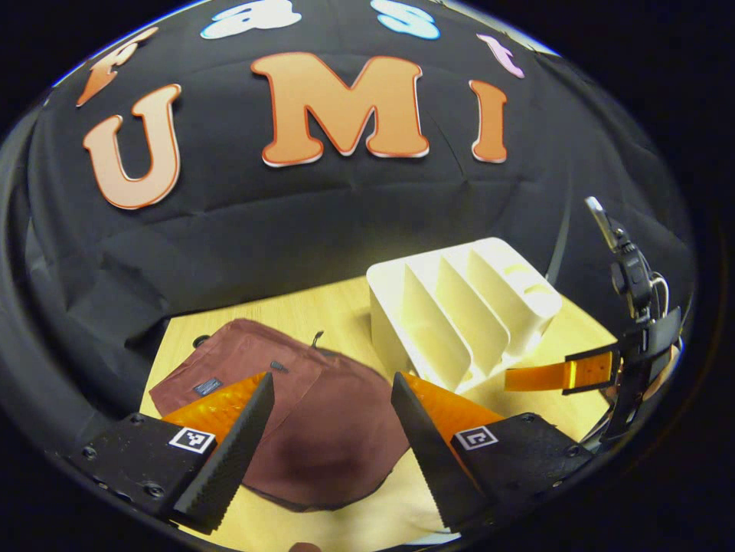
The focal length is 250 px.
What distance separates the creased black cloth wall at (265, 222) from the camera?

49.2 centimeters

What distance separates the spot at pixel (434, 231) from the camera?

68.1 centimeters

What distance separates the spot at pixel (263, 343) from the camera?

40.6 centimeters

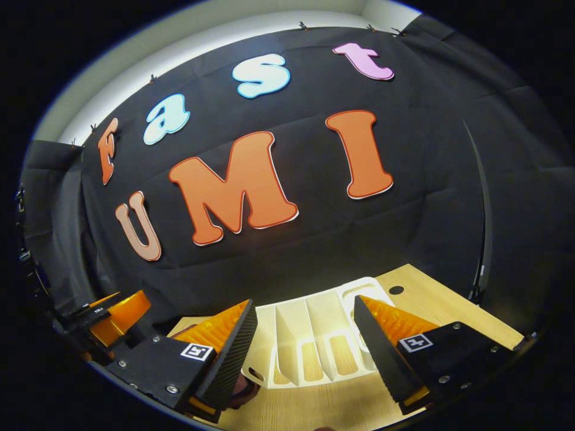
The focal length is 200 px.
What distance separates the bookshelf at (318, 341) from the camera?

40.1 centimeters

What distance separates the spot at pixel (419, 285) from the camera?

50.9 centimeters

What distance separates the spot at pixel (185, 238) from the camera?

56.7 centimeters

